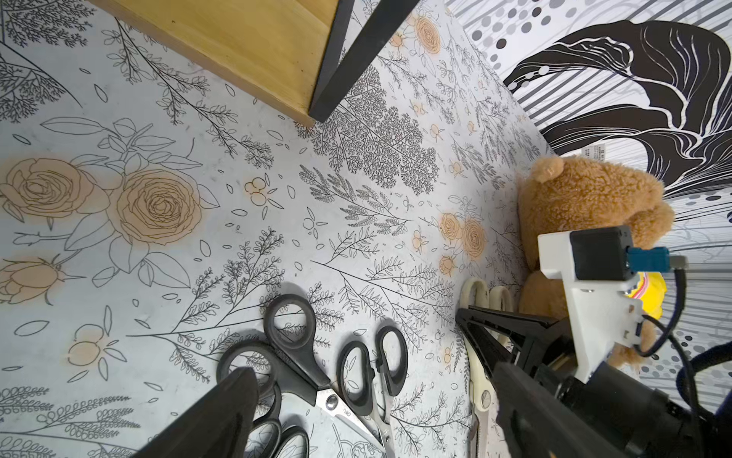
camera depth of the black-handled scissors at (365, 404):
19 cm
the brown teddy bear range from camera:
29 cm
